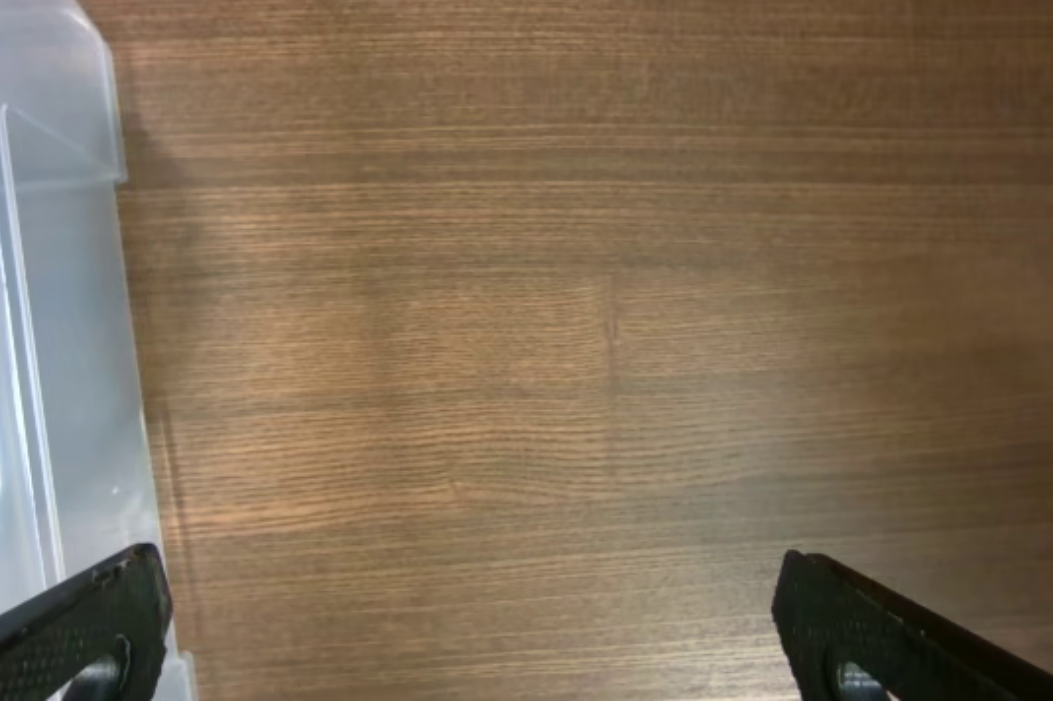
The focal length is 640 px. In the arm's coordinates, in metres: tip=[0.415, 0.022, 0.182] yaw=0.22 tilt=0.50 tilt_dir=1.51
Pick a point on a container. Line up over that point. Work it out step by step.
Container: pixel (6, 52)
Spot straight below the gripper: (427, 443)
Offset right in the image ~ -0.116 m
Offset up in the image ~ 0.114 m
Image right, in the arm's axes = (cos(yaw), sin(yaw)) = (cos(0.22), sin(0.22)) = (0.976, 0.218)
Image up, in the arm's axes = (-sin(yaw), cos(yaw)) = (-0.218, 0.976)
Move = offset right * image right + offset up * image up = -0.116 * (0.976, 0.218) + 0.114 * (-0.218, 0.976) = (-0.138, 0.086) m
New position = tip + move = (0.415, 0.022) + (-0.138, 0.086) = (0.277, 0.108) m
Distance to move = sqrt((-0.138)**2 + 0.086**2) = 0.163 m
Already lined up (within 0.02 m)? 0.163 >= 0.02, so no
